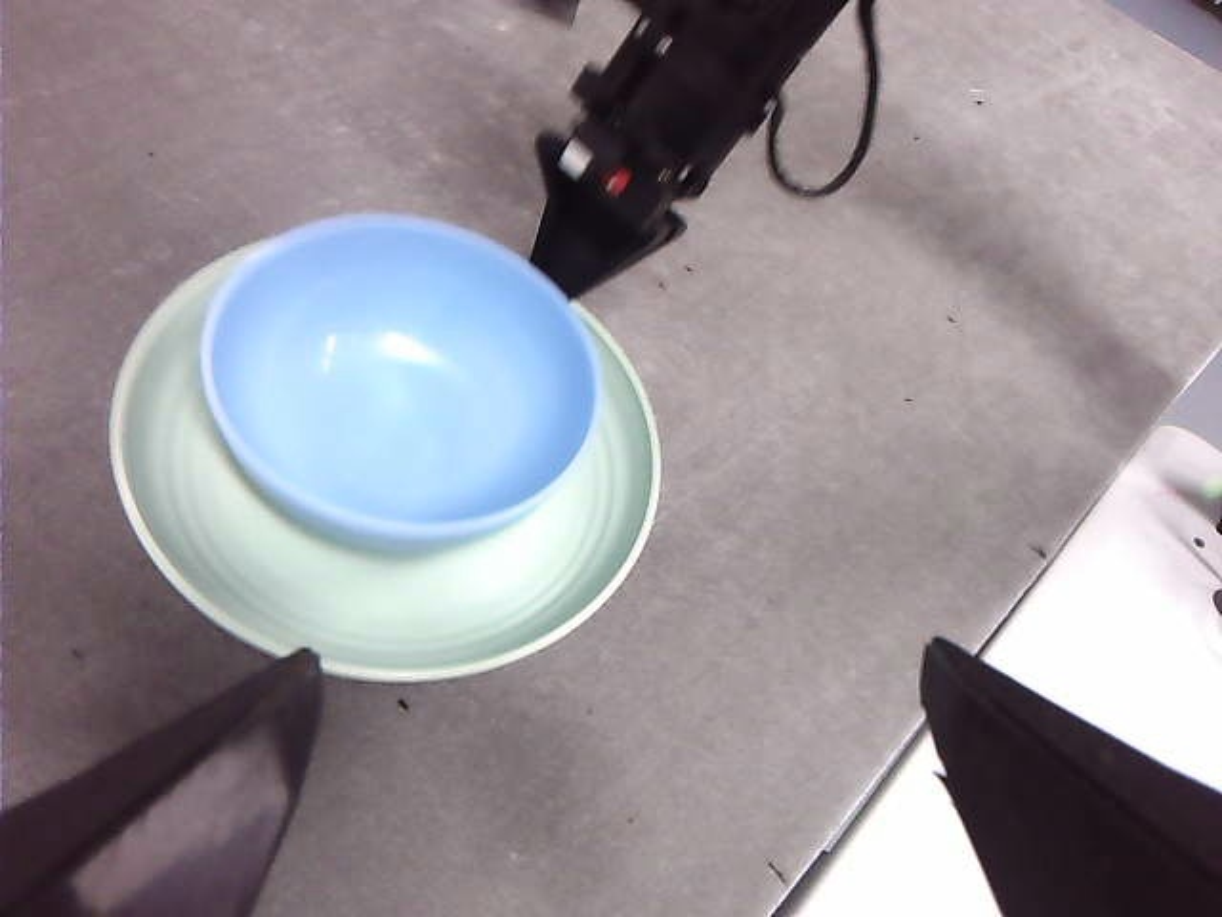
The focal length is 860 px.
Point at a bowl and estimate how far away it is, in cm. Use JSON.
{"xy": [392, 373], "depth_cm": 32.4}
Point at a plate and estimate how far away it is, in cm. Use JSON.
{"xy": [480, 595], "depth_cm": 30.1}
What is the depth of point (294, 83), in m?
0.544
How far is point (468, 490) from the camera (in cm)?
31.0
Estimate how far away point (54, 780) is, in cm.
30.5
